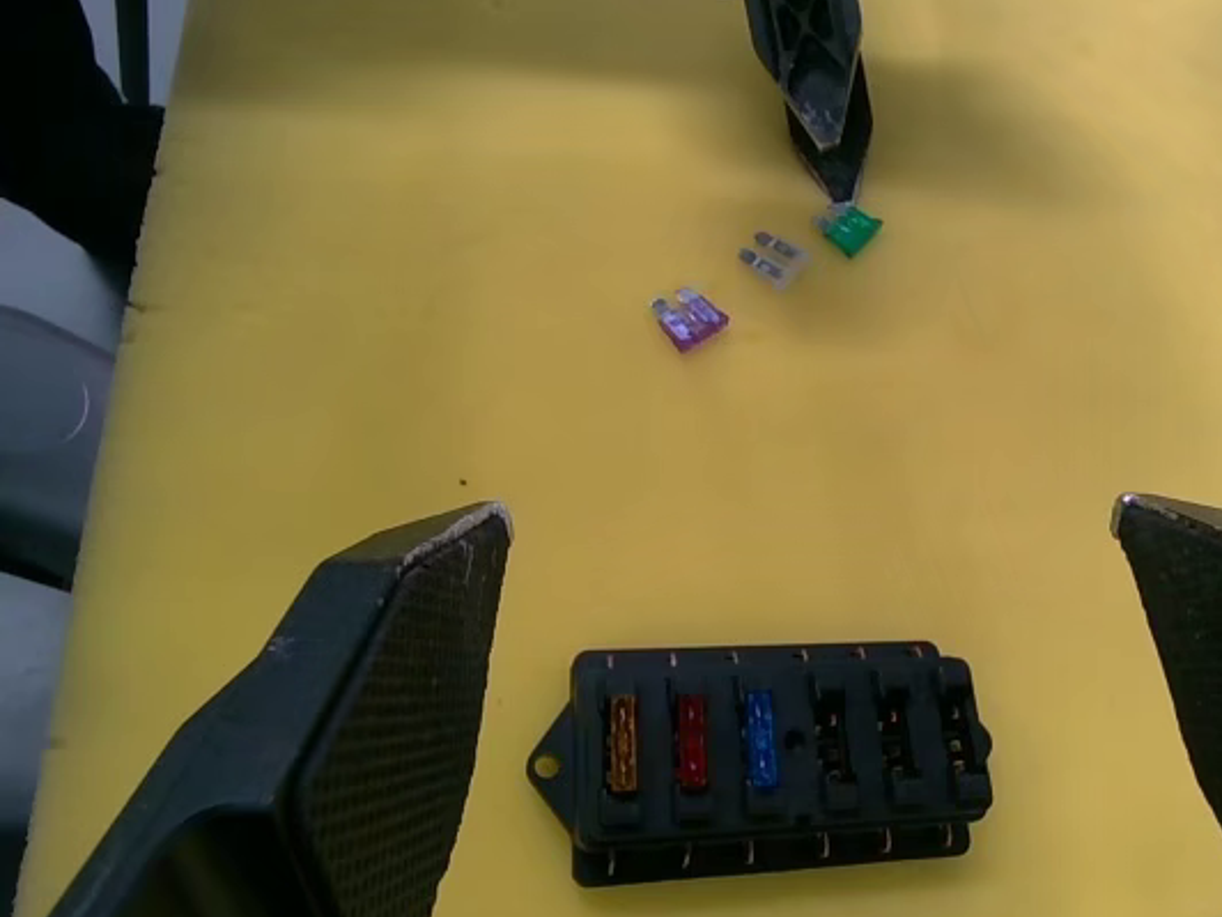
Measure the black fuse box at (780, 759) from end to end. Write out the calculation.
True size ≈ 10.5 cm
Endpoints: (529, 771), (988, 750)
Size in the image = √((988 - 529)² + (771 - 750)²) = 459 px
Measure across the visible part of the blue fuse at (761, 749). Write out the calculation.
True size ≈ 2.0 cm
Endpoints: (757, 693), (764, 789)
Size in the image = √((764 - 757)² + (789 - 693)²) = 96 px
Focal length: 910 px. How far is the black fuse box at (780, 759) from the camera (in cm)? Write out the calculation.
Depth = focal length · true size / size in the image = 910 · 10.5 / 459 = 20.8 cm
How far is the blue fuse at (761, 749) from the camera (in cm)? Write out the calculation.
Depth = focal length · true size / size in the image = 910 · 2.0 / 96 = 19.0 cm
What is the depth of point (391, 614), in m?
0.070
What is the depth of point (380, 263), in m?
0.261
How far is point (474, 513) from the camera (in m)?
0.097
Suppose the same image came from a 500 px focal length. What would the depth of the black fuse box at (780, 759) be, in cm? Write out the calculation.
Depth = focal length · true size / size in the image = 500 · 10.5 / 459 = 11.4 cm
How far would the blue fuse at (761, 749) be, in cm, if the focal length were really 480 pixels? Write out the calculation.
Depth = focal length · true size / size in the image = 480 · 2.0 / 96 = 10.0 cm
